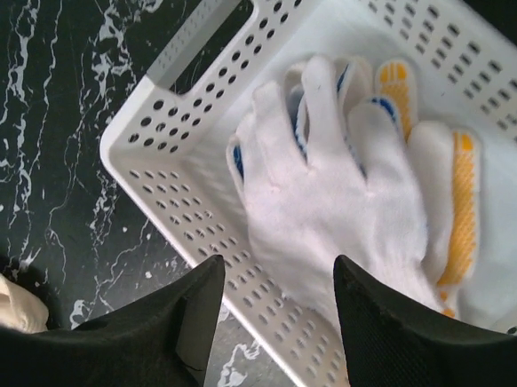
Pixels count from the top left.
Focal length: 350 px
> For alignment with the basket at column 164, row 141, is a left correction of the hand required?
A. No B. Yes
B. Yes
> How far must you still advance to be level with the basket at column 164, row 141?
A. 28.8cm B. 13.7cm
B. 13.7cm
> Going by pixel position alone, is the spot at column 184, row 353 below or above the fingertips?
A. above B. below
B. below
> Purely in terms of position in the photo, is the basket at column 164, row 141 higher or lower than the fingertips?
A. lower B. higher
B. higher
